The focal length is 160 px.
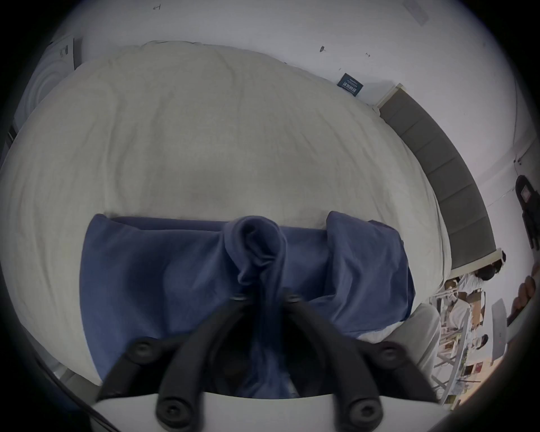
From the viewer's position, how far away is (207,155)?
18.1cm

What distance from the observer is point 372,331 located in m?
0.183

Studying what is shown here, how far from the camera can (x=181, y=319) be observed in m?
0.101

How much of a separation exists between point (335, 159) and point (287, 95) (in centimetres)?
22.1

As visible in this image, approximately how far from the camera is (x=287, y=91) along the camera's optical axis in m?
0.347

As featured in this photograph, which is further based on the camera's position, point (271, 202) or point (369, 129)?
point (369, 129)

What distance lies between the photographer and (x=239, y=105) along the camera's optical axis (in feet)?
0.794

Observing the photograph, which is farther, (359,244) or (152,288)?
(359,244)

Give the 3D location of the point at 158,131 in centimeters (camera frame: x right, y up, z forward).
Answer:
(-15.2, 11.6, 16.4)

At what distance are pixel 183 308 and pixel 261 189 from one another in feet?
0.502

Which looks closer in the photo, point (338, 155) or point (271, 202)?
point (271, 202)

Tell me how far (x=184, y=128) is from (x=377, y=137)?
0.657 metres

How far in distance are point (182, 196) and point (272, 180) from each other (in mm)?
113

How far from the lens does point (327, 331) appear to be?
0.056 m

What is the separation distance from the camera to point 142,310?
0.089 meters

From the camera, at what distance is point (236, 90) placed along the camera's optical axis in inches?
10.36

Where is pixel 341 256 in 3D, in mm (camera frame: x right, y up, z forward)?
(76, -42, 157)
